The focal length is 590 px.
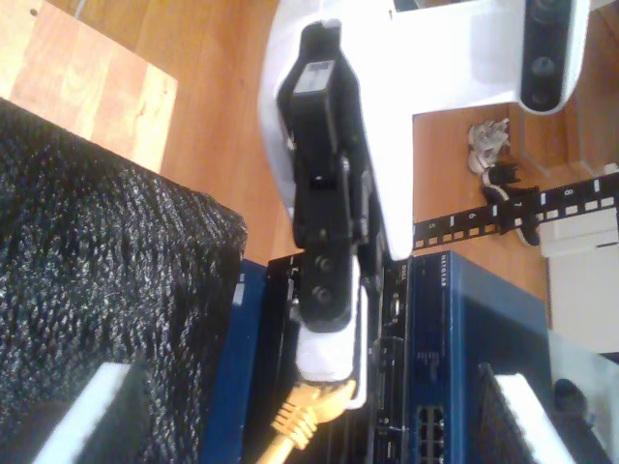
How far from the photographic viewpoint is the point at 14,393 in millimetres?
470

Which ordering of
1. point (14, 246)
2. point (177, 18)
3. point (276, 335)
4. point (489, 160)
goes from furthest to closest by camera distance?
point (489, 160)
point (177, 18)
point (276, 335)
point (14, 246)

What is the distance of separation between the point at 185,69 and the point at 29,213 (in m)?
1.58

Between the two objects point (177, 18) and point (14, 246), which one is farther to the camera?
point (177, 18)

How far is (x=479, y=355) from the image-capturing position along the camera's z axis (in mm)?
567

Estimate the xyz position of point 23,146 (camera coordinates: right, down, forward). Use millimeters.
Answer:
(-249, -71, 505)

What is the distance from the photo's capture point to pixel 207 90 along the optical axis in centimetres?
203.9

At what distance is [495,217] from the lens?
1.819ft

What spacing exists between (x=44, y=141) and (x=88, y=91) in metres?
0.18

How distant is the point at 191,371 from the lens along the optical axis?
1.950 feet

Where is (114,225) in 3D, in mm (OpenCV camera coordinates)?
(-189, -4, 554)

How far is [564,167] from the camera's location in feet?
14.03

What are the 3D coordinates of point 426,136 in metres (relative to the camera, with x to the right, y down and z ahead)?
(0.661, -0.563, 3.567)

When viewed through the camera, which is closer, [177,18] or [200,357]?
[200,357]

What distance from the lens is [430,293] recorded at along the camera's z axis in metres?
0.57

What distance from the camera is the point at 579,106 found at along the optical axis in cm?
434.8

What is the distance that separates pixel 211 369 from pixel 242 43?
1.83m

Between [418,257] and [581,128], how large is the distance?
4.19 metres

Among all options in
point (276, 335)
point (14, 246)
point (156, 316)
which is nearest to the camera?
point (14, 246)

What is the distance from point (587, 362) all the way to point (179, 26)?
63.30 inches

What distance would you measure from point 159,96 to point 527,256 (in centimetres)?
399.5

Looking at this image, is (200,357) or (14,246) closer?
(14,246)

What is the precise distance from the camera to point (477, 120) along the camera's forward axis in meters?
4.17
